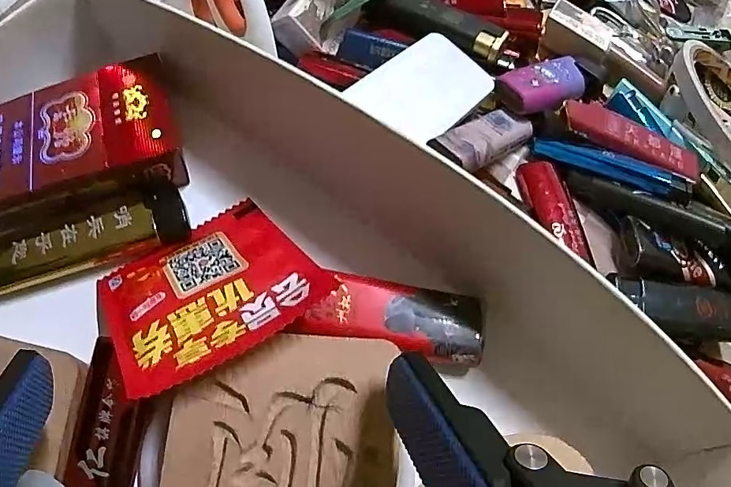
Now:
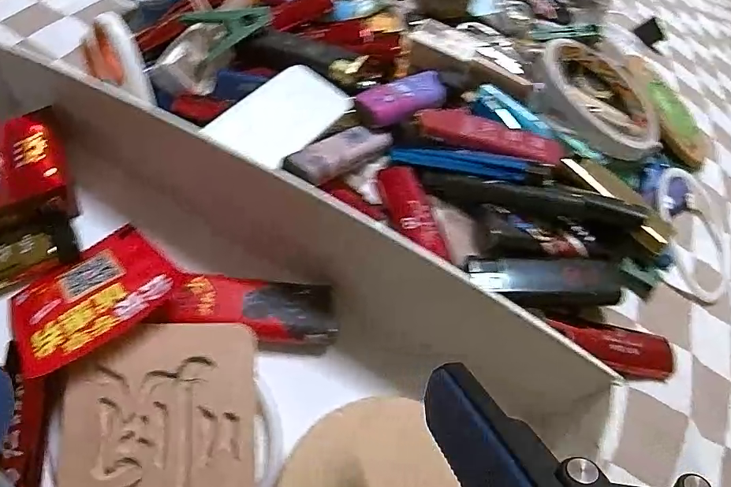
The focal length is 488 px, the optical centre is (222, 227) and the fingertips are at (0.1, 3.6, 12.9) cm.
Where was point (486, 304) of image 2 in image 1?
[640, 331]
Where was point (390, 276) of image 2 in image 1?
[546, 290]
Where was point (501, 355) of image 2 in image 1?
[645, 391]
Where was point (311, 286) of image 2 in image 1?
[460, 296]
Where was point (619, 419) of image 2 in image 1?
out of view
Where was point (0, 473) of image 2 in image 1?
out of view
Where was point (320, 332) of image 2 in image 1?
[468, 352]
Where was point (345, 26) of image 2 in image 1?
out of view
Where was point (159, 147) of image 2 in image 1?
[290, 111]
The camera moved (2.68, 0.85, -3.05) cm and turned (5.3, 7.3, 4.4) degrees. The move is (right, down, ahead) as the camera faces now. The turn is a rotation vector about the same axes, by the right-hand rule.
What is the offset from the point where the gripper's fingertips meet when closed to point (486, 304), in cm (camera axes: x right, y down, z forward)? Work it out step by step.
In image 1: (640, 331)
Lens distortion: too large to triangulate
Estimated depth ≈ 13.5 cm
Right of the camera ≈ 8.3 cm
Down from the camera ≈ 2.4 cm
Offset = (right, down, depth) - fingertips = (8.3, 2.4, 13.5) - (0.1, 3.6, 12.9) = (8.2, -1.2, 0.6) cm
If I closed now, would that point be between the fingertips? no
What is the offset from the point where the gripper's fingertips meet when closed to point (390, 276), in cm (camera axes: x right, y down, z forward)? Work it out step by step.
In image 1: (546, 290)
Lens distortion: too large to triangulate
Estimated depth ≈ 15.6 cm
Right of the camera ≈ 5.6 cm
Down from the camera ≈ 1.6 cm
Offset = (right, down, depth) - fingertips = (5.6, 1.6, 15.6) - (0.1, 3.6, 12.9) = (5.5, -2.0, 2.7) cm
If I closed now, would that point be between the fingertips? no
